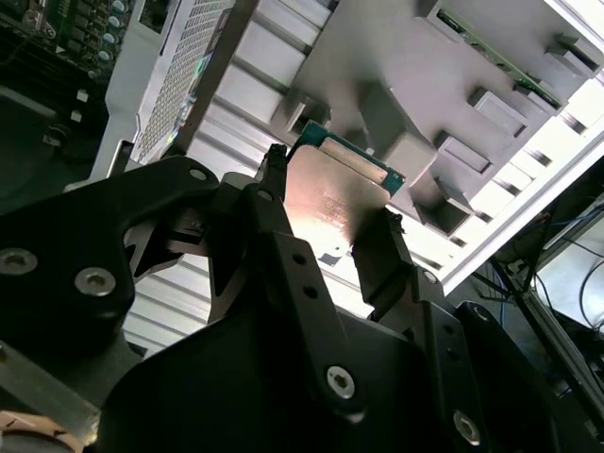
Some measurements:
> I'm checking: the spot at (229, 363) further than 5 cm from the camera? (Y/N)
Y.
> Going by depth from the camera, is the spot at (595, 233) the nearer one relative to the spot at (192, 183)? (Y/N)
N.
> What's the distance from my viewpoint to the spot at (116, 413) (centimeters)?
5 cm.
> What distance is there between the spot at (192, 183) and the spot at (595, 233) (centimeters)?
153 cm.
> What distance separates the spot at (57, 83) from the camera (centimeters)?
32 cm.
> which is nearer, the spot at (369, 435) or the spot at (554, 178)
The spot at (369, 435).
